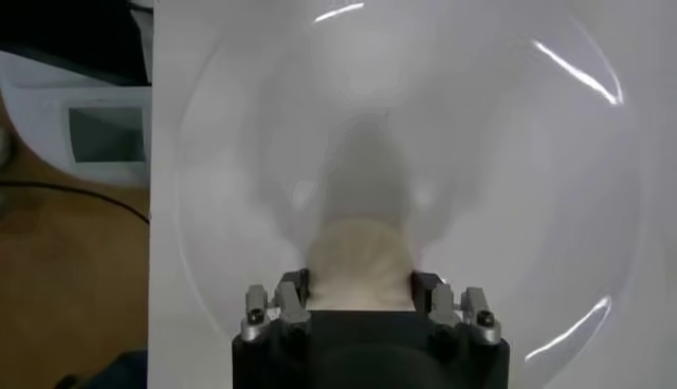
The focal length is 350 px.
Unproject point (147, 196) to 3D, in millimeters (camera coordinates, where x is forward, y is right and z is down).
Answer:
(1010, -571, 0)

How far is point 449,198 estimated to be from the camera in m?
0.254

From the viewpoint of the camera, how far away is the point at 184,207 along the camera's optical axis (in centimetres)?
24.5

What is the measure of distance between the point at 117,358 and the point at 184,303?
95.0 centimetres

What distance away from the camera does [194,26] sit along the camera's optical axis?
0.855ft

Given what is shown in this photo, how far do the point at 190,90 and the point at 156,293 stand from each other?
0.510 ft

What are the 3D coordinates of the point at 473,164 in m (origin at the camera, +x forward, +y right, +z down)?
(0.253, 0.096, -0.023)

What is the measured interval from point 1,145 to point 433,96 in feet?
4.330

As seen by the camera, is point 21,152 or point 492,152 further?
point 21,152

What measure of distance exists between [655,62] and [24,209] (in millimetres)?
1444

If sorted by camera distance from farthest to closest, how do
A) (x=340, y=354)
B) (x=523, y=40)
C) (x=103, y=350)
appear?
1. (x=103, y=350)
2. (x=523, y=40)
3. (x=340, y=354)

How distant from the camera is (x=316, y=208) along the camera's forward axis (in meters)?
0.255

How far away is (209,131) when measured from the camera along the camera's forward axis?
0.782 ft

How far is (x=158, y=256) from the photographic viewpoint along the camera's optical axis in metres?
0.261

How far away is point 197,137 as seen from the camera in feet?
0.777

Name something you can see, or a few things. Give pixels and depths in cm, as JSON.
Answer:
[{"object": "plate", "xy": [508, 159], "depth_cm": 25.2}]

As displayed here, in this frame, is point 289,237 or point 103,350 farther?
point 103,350

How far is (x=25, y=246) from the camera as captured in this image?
3.432 feet
